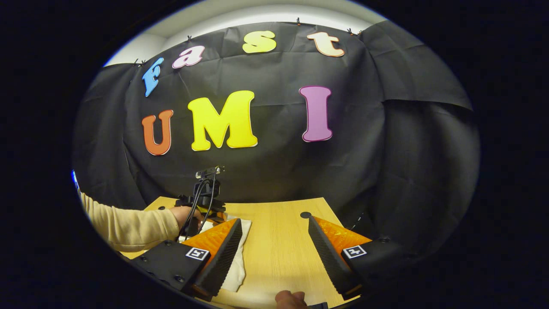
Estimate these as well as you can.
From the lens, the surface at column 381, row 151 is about 0.645 m away.
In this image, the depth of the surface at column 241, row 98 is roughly 0.595 m.
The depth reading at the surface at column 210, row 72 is 0.555 m.
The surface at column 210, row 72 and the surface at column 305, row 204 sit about 0.995 m from each other.
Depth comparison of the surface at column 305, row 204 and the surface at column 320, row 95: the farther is the surface at column 305, row 204.
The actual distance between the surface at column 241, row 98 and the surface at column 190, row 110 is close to 0.299 m.
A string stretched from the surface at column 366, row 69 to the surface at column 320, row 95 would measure 0.404 m.
